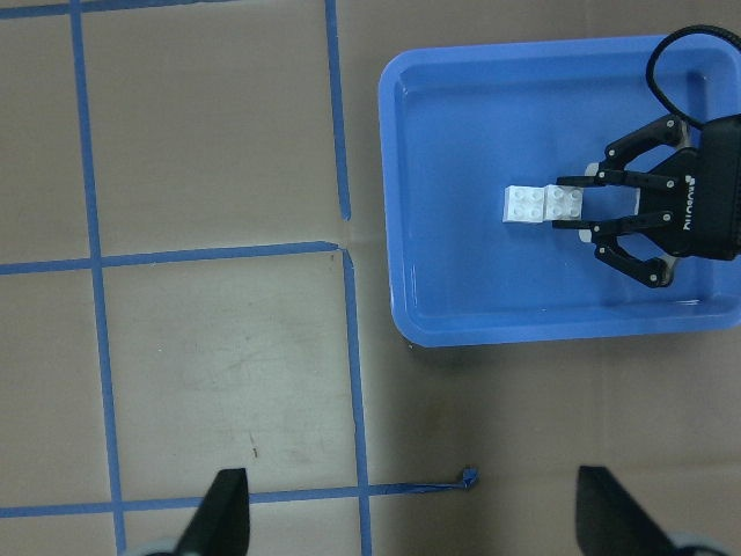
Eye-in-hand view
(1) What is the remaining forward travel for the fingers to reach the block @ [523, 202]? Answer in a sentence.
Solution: The fingertips would come level with the block @ [523, 202] after a forward move of 13.3 inches.
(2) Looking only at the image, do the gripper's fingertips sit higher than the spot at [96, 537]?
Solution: Yes.
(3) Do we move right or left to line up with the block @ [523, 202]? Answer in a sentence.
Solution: Relative to the gripper, the block @ [523, 202] is on the right.
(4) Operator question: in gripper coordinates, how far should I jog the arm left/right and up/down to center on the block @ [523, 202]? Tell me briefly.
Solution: Shift 4.9 inches to the right and 3.7 inches up.
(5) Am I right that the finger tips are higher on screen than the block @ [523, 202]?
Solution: No.
